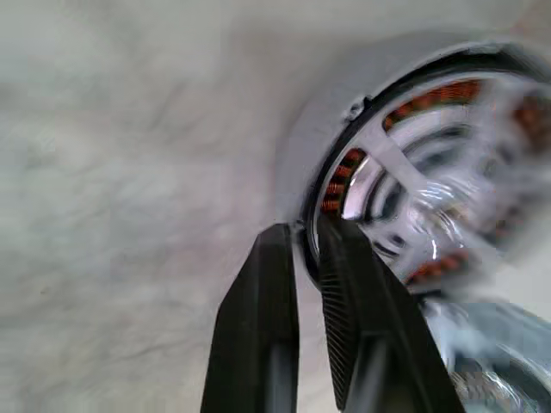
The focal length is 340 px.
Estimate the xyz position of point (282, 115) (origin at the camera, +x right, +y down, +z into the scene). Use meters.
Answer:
(0.004, -0.029, 0.109)

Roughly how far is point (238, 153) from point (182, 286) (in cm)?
5.8

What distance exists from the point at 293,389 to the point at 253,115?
76 mm

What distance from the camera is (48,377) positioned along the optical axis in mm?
126

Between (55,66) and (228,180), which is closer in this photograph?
(55,66)

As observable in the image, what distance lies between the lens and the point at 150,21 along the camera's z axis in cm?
8.5

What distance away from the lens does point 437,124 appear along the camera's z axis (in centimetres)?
10.1

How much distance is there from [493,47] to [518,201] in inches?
2.28

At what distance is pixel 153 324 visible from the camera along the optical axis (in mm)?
135

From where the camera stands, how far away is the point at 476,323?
11.7cm

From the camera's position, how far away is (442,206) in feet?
0.377

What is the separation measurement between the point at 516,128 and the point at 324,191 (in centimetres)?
6.5

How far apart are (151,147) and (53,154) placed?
0.025 metres

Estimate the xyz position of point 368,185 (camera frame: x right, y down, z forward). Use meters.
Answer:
(0.030, -0.006, 0.105)

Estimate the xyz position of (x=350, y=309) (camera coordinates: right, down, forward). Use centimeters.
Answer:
(1.5, 1.9, 6.2)

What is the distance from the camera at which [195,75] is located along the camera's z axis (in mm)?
94

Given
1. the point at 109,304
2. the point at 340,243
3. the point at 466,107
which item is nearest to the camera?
the point at 340,243

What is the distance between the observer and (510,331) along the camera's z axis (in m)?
0.113

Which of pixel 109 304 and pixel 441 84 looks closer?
pixel 441 84

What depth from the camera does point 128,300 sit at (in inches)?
4.94

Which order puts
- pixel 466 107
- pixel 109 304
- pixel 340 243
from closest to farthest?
pixel 340 243 < pixel 466 107 < pixel 109 304

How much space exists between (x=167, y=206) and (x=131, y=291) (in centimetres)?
3.8

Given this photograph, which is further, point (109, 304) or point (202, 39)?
point (109, 304)
